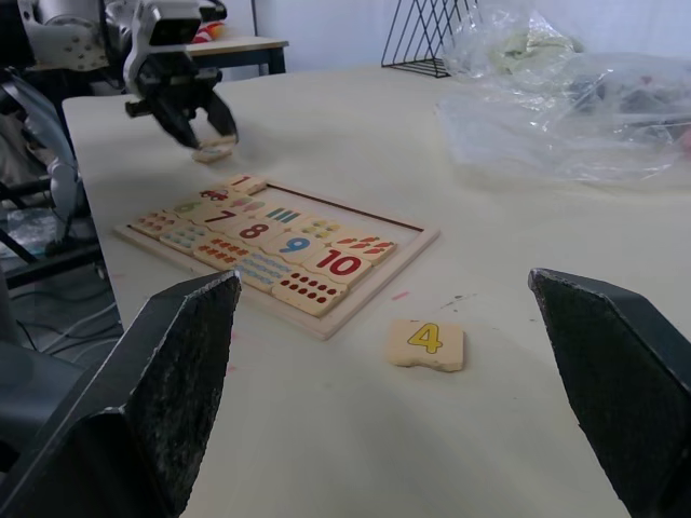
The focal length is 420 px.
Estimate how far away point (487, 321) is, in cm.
21.5
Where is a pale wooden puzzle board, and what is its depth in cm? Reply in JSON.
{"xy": [414, 237], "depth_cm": 28.7}
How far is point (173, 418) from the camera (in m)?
0.065
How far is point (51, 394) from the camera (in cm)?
36.7
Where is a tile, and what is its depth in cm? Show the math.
Position in the image: (418, 342)
Edge pixels: (387, 341), (463, 349)
Span in the image = √((463 - 387)² + (349 - 341)²) = 76 px
Physical span ≈ 3.5 cm
Depth = focal length · physical span / span in the image = 420 · 3.5 / 76 = 19.3 cm
